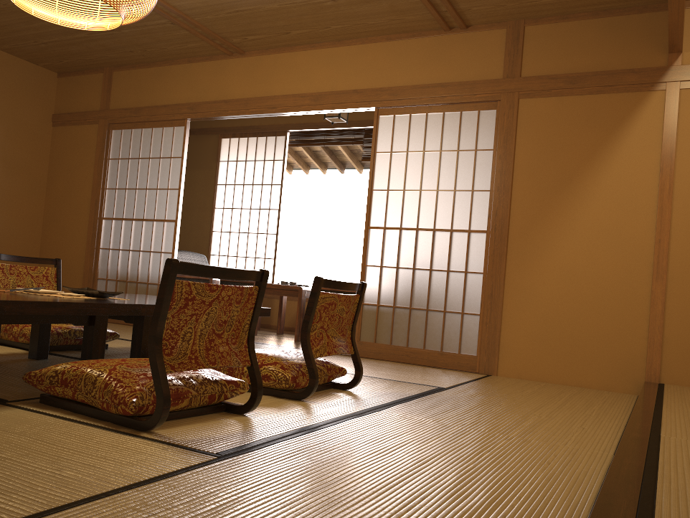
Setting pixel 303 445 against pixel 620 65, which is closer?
pixel 303 445

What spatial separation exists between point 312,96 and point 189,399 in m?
3.54

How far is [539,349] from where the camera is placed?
4254 millimetres

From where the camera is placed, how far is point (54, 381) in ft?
7.16

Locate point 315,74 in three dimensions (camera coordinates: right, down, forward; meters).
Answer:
(-0.24, -1.51, 5.25)

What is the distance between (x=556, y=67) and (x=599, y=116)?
0.47 meters

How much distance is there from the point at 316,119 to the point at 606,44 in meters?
3.60

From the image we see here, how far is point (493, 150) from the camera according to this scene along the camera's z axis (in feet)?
14.9

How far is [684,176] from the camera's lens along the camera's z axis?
13.0ft

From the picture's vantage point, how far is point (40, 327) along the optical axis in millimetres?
3297

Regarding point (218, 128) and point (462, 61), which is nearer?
point (462, 61)

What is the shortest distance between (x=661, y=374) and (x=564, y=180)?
4.53ft

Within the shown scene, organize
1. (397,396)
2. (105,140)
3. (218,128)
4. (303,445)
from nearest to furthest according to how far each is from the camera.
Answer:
(303,445) → (397,396) → (105,140) → (218,128)

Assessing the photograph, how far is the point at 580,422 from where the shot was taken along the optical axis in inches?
111

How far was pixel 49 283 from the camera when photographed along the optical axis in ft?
13.9

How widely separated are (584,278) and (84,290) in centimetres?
303

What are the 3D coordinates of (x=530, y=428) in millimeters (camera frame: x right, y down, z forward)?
(753, 689, 2564)

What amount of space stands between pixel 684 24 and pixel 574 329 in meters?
2.05

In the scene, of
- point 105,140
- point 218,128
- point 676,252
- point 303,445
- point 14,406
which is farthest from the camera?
point 218,128

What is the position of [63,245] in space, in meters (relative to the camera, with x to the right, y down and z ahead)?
(-2.85, -0.14, 6.46)

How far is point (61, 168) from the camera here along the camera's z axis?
656 cm

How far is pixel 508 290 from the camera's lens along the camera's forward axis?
173 inches
